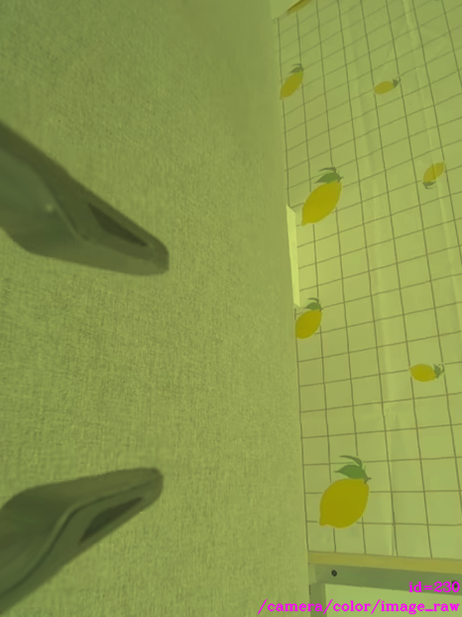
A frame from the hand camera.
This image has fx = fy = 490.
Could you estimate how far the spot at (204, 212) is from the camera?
Roughly 0.319 m
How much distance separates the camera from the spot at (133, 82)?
Roughly 0.284 m
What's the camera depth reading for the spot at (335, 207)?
Roughly 1.018 m
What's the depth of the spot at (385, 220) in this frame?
Roughly 0.945 m
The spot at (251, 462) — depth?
Roughly 0.304 m
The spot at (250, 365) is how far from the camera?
Roughly 0.329 m
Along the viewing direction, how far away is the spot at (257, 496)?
Roughly 0.303 m
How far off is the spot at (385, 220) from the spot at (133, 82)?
Roughly 0.743 m
